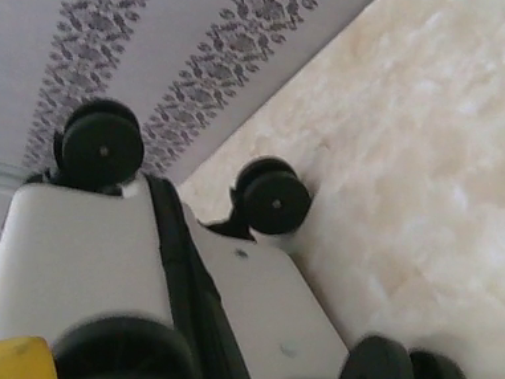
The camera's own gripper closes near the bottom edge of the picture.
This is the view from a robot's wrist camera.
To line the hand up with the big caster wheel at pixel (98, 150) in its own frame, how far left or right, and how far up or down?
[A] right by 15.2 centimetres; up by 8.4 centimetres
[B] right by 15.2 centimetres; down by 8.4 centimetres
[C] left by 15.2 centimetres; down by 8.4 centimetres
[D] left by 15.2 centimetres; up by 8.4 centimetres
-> [C]
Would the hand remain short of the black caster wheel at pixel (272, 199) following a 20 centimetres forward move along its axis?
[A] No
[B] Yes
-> [B]
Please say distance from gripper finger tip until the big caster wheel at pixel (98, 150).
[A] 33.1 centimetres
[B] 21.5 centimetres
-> [A]
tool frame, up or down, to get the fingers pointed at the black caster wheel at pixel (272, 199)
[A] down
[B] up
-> [A]
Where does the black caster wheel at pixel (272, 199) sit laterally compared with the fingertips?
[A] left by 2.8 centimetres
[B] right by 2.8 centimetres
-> [A]
